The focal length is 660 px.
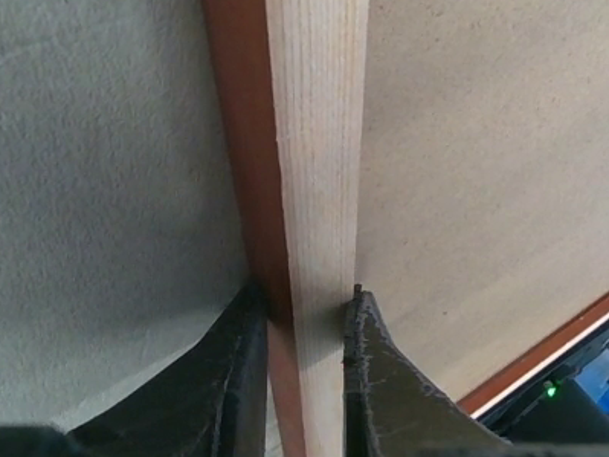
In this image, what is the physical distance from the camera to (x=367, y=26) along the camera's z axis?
0.09 meters

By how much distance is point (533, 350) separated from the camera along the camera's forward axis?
329mm

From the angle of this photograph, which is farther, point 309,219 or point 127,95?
point 309,219

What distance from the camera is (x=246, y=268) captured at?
5.45 inches

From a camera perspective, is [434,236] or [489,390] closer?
[434,236]

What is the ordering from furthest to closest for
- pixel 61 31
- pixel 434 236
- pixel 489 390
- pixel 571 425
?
pixel 571 425, pixel 489 390, pixel 434 236, pixel 61 31

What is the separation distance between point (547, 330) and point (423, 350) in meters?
0.12

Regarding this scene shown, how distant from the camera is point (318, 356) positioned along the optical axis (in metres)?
0.15

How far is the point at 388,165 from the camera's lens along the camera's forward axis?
0.13 meters

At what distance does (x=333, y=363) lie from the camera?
0.16 meters

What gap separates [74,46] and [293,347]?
0.08m

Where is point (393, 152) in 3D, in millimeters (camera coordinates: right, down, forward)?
(17, -15, 126)

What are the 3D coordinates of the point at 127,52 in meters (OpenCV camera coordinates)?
(-0.023, -0.023, 0.085)

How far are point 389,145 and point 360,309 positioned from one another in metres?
0.03

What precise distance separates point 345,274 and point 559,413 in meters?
0.36

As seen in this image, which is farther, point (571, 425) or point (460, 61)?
point (571, 425)

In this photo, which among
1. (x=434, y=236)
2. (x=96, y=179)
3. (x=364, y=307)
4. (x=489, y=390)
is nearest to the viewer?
(x=96, y=179)

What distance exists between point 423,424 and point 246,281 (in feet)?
0.23

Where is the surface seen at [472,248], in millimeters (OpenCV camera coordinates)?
(49, 6, 187)

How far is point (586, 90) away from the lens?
158mm

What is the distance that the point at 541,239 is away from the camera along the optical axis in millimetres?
218

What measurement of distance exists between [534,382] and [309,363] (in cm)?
33.5

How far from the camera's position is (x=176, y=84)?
0.09 meters
